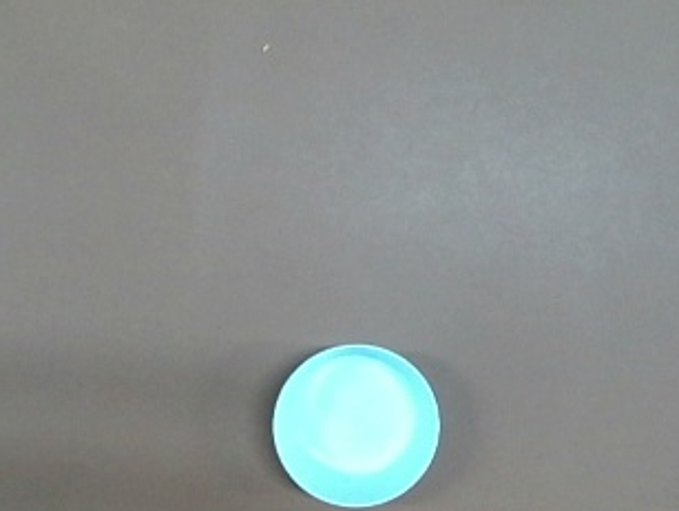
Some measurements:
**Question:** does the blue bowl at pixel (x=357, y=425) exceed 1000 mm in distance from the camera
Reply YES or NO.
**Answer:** NO

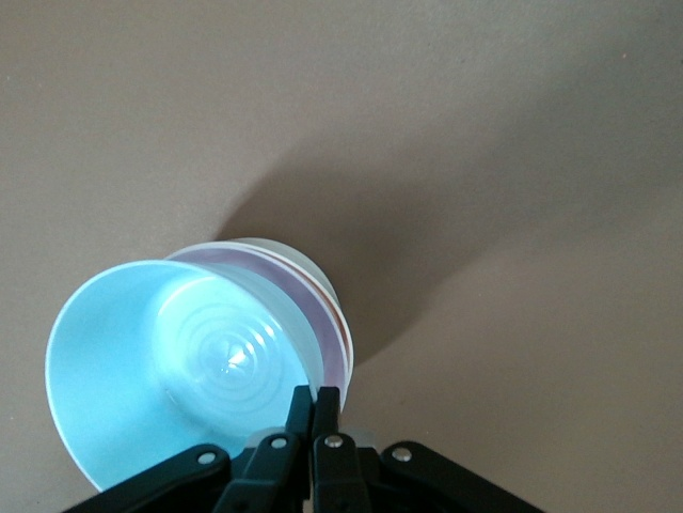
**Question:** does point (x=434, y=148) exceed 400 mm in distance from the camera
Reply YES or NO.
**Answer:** NO

